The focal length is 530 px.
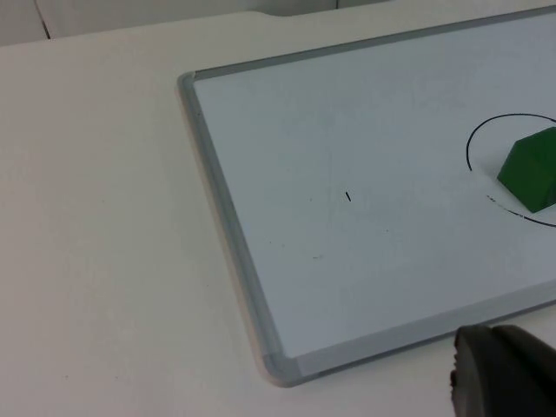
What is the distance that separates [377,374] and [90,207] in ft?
0.978

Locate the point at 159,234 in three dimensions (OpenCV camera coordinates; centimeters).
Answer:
(-11.0, 1.5, 48.1)

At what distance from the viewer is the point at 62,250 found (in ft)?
1.537

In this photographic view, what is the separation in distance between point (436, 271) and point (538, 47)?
38.5cm

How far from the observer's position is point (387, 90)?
0.609 meters

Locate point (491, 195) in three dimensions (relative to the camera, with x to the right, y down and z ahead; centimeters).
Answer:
(19.8, -2.2, 50.7)

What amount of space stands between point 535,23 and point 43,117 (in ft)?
2.036

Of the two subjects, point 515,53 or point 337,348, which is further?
point 515,53

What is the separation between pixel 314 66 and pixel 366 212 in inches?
9.13

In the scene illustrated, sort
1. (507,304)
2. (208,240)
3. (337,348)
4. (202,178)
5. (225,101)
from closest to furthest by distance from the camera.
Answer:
1. (337,348)
2. (507,304)
3. (208,240)
4. (202,178)
5. (225,101)

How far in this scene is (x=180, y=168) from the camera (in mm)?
534

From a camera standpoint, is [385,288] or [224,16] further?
[224,16]

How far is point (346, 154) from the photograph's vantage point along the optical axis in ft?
1.784

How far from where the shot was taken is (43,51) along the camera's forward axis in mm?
663

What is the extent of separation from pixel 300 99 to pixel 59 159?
10.33 inches

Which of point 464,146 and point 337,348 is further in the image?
point 464,146

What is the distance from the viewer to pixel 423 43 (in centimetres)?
67.0

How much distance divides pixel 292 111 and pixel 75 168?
0.233m

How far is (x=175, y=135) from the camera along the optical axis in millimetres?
567

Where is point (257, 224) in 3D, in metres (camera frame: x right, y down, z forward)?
(-0.022, 0.006, 0.486)

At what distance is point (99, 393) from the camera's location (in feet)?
1.270

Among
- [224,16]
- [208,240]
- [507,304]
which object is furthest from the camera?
[224,16]

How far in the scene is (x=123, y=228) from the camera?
0.485 m
